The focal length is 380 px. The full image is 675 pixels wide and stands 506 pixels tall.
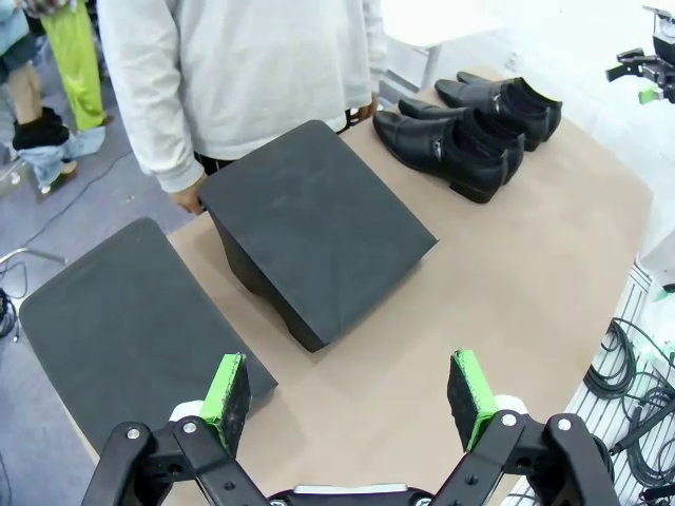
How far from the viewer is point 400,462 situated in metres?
0.406

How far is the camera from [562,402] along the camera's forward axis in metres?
0.451

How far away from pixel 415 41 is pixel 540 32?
2.691ft

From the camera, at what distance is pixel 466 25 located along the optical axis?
0.959 metres

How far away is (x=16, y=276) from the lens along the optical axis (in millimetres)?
1410

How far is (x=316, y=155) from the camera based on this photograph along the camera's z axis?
50.5 cm

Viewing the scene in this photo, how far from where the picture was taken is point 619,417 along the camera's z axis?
568 mm

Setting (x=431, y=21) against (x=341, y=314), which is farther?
(x=431, y=21)

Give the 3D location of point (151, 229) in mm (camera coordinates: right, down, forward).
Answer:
(-216, -33, 409)

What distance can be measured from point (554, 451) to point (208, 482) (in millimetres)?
89

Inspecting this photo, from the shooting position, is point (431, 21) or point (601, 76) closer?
point (431, 21)

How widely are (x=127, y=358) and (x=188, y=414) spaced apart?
31.7 centimetres

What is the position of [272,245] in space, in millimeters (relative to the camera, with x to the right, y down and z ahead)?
(-75, -15, 445)

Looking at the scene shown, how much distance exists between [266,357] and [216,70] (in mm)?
427

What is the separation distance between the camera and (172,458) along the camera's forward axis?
0.286 ft

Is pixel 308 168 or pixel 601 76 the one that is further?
pixel 601 76

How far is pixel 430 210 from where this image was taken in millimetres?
611
